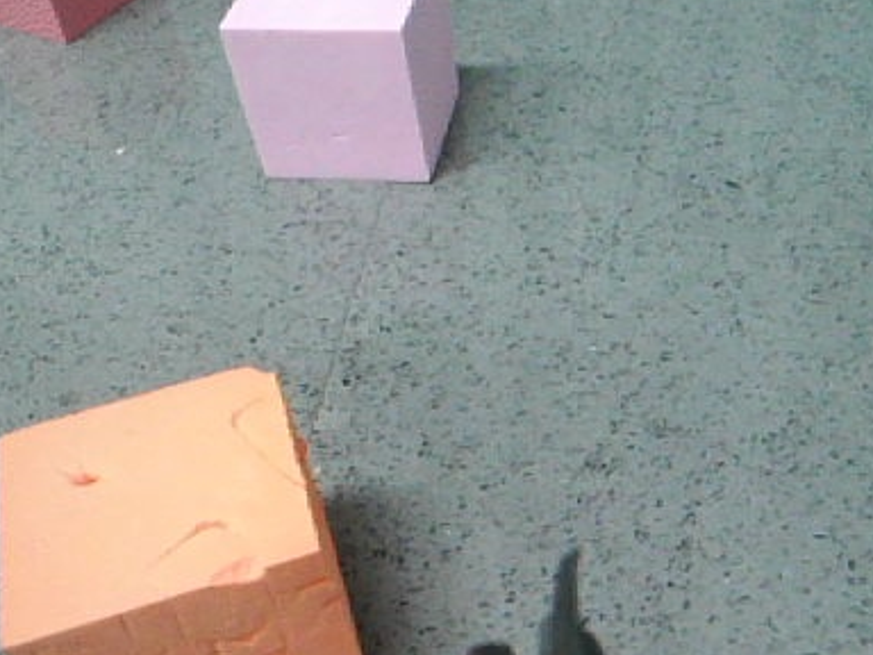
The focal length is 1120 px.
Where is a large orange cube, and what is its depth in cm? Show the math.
Location: (176, 610)
Edges: (1, 622), (325, 530)
Size in the image = √((325 − 1)² + (622 − 530)²) = 337 px
Physical size ≈ 6.4 cm
Depth = focal length × physical size ÷ size in the image = 1120 × 6.4 ÷ 337 = 21.3 cm
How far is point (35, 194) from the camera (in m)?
0.420
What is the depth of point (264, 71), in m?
0.381
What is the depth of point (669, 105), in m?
0.427
